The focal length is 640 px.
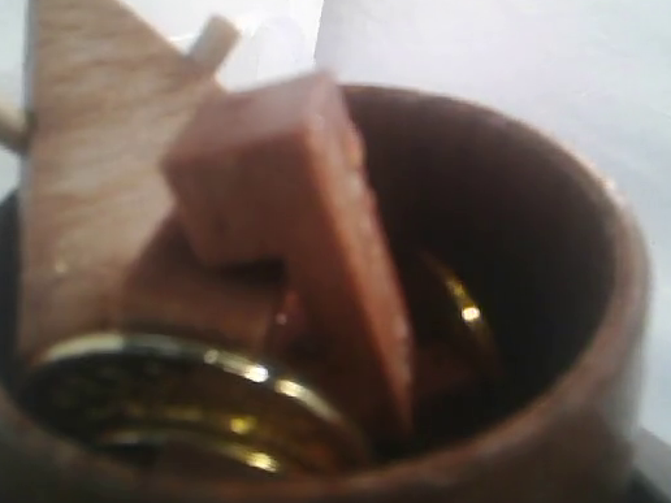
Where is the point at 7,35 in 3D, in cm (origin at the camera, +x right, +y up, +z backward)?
(-15.0, 9.9, -28.8)

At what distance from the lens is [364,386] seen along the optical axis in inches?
3.35

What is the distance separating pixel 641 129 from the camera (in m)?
0.682

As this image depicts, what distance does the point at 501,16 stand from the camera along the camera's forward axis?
2.714 feet

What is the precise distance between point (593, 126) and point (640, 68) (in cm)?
9.0

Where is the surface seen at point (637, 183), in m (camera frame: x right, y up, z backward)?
(0.299, 0.067, -0.655)

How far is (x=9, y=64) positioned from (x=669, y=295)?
1.808ft

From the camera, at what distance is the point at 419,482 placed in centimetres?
5.4

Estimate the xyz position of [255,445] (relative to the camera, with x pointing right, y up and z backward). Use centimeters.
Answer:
(-0.9, -2.2, -7.4)

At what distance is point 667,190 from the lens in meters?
0.643

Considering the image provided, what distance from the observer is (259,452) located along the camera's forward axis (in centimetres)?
7.3

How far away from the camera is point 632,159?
2.194 feet

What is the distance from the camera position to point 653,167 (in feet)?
2.163

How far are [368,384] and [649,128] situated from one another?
691 millimetres

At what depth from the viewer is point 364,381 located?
85mm
